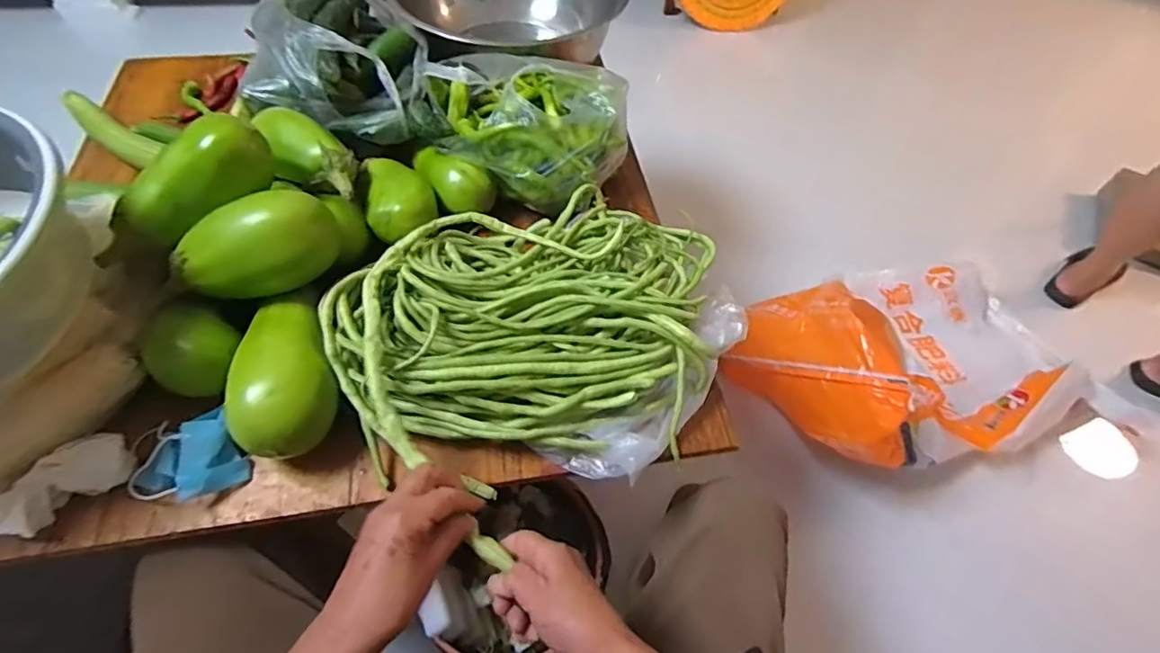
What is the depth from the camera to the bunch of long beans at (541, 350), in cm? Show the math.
Opposite edges: (326, 357), (716, 357)
Actual size across the view ≈ 40.3 cm
Size in the image = 716 − 326 = 390 px
Focal length ≈ 550 px
Distance from the camera = focal length × actual size ÷ size in the image = 550 × 40.3 ÷ 390 = 56.8 cm
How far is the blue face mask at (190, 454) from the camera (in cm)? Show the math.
Opposite edges: (128, 490), (235, 444)
Actual size across the view ≈ 10.6 cm
Size in the image = √((235 − 128)² + (490 − 444)²) = 116 px
Distance from the camera = focal length × actual size ÷ size in the image = 550 × 10.6 ÷ 116 = 50.3 cm
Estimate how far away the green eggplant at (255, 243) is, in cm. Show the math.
Opposite edges: (172, 274), (333, 214)
Actual size across the view ≈ 16.5 cm
Size in the image = √((333 − 172)² + (274 − 214)²) = 172 px
Distance from the camera = focal length × actual size ÷ size in the image = 550 × 16.5 ÷ 172 = 52.8 cm
